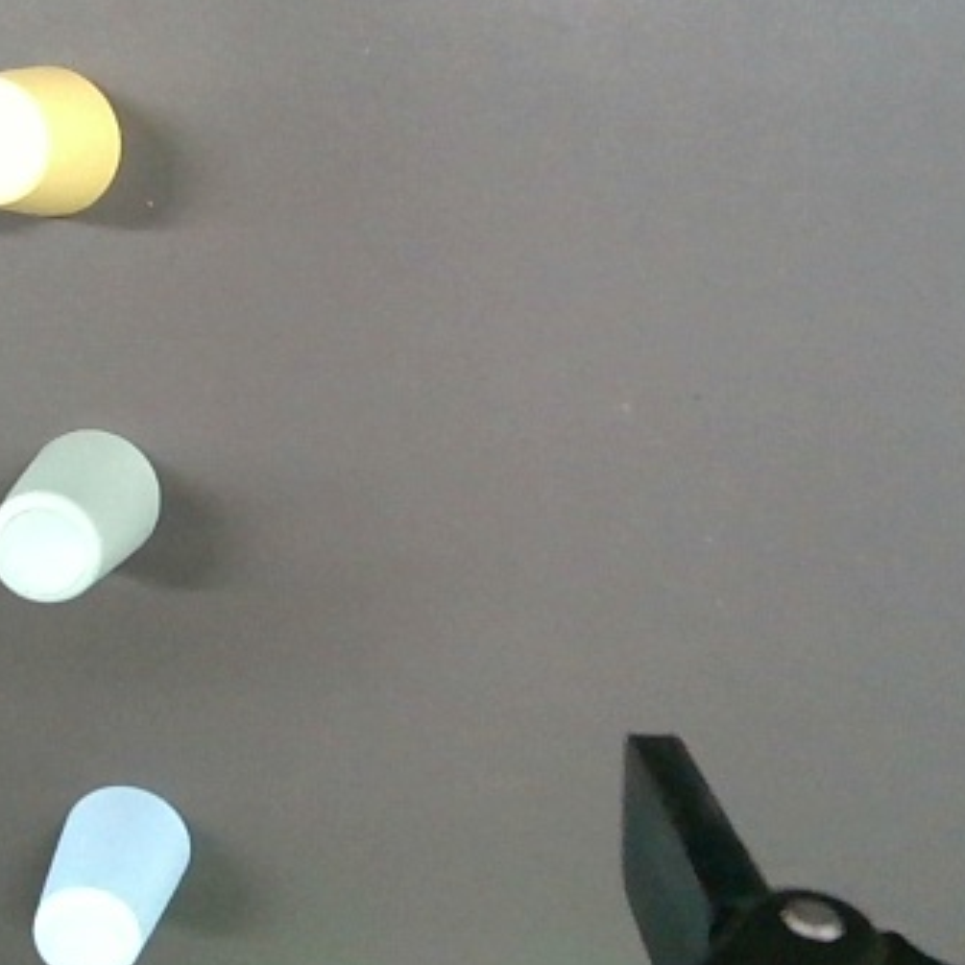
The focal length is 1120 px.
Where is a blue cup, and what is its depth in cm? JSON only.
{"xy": [116, 885], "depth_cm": 58.0}
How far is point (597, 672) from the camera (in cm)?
62.1
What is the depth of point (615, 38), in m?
0.55
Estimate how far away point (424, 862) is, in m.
0.65
